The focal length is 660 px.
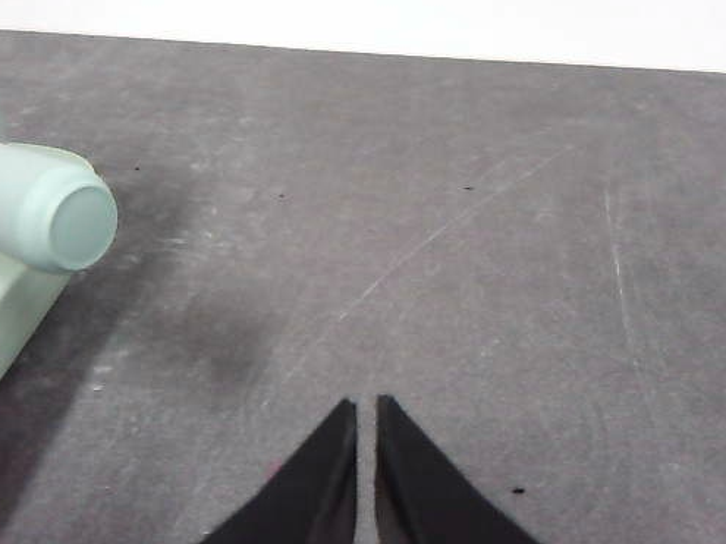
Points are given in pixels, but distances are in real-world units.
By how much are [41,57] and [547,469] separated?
1.891 ft

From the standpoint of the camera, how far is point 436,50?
0.670 meters

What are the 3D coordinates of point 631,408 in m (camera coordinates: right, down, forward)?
(0.115, 0.059, 0.286)

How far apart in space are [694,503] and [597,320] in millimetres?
106

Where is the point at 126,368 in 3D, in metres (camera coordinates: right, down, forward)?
(-0.103, 0.042, 0.289)

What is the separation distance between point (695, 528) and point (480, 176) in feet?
0.905

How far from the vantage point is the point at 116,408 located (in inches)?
10.66

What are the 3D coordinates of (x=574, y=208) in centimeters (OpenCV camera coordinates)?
(13.7, -4.1, 43.0)

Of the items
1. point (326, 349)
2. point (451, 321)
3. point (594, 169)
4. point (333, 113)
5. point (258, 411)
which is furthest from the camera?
point (333, 113)

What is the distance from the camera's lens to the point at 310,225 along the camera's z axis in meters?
0.396

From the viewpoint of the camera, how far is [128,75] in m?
0.585

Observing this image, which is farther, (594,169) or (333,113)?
(333,113)

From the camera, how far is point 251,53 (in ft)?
2.153

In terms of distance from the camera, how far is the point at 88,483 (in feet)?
0.792

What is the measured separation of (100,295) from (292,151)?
195 mm

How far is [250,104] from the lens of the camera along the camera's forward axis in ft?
1.800

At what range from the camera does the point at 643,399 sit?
0.291 metres

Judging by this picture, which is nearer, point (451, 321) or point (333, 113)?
point (451, 321)

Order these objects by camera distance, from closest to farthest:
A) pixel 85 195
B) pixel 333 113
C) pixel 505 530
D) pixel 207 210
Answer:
pixel 505 530, pixel 85 195, pixel 207 210, pixel 333 113

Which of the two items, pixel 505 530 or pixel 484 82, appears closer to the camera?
pixel 505 530

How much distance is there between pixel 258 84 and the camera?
1.923ft

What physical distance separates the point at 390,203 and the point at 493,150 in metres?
0.119

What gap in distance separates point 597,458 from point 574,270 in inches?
5.28
